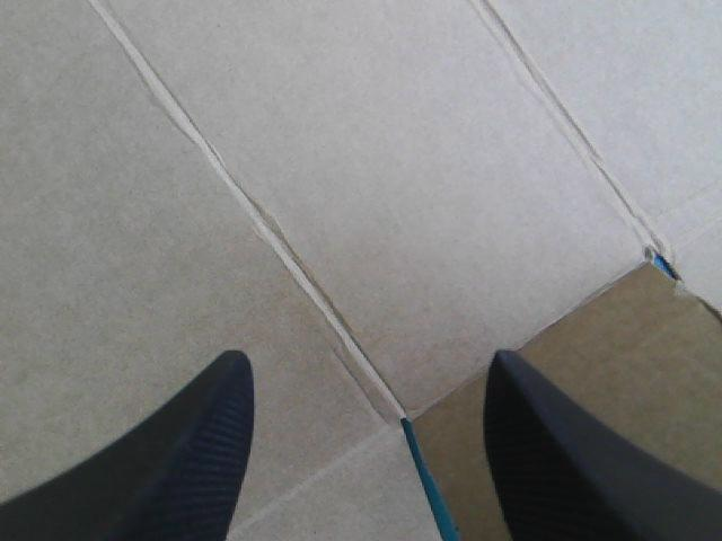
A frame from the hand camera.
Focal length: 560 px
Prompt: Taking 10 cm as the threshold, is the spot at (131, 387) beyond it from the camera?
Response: Yes.

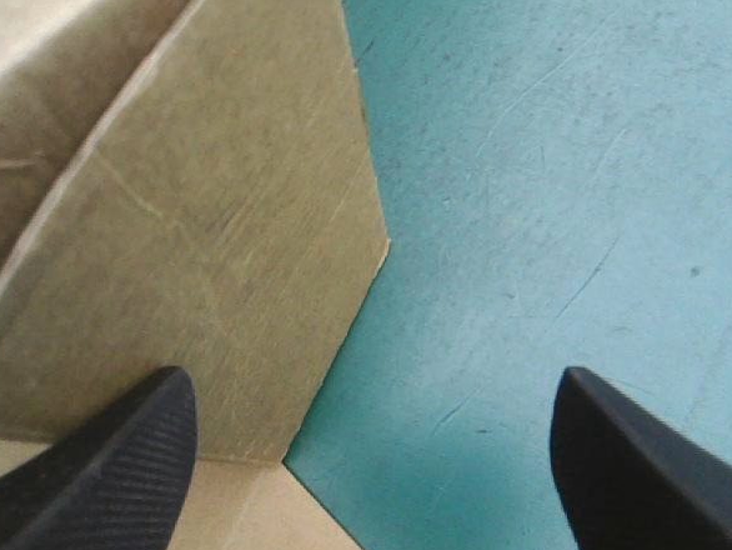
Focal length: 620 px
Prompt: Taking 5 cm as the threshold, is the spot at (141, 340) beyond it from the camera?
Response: Yes.

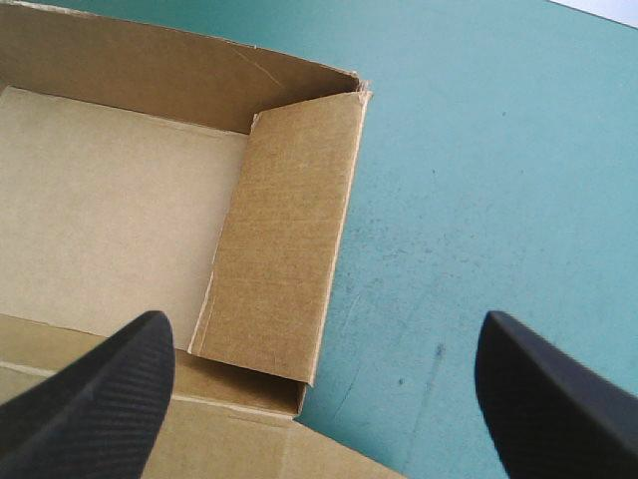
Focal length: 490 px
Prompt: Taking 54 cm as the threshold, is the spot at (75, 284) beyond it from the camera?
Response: No.

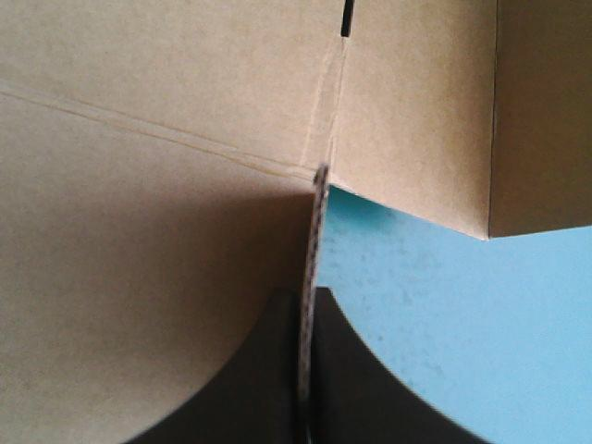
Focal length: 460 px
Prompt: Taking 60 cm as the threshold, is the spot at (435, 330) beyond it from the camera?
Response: No.

